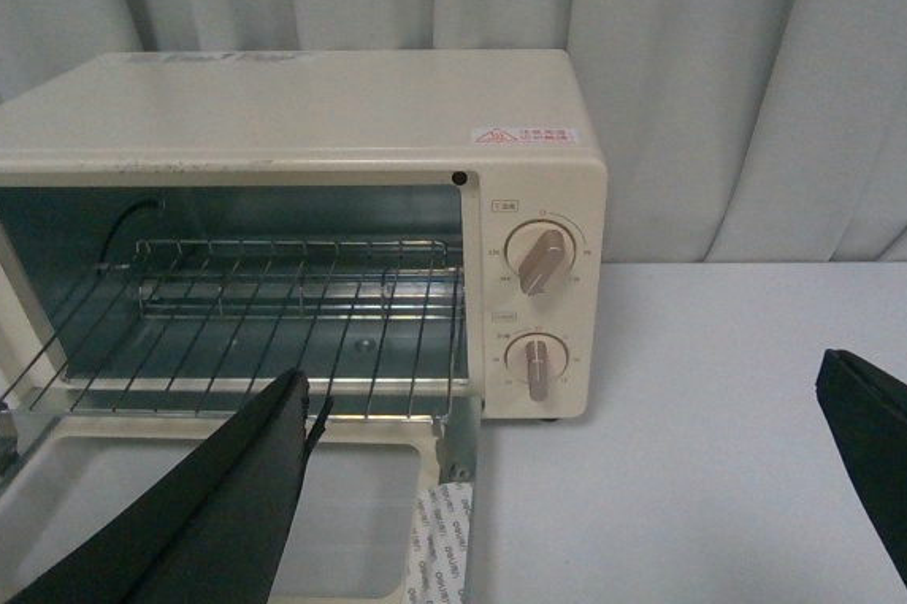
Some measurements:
Left/right offset of the oven with respect to the end effector? No need to be exact.
Answer:
10 cm to the left
How far away does the oven sit from the point where this was shot? No need to be exact.
Answer:
50 cm
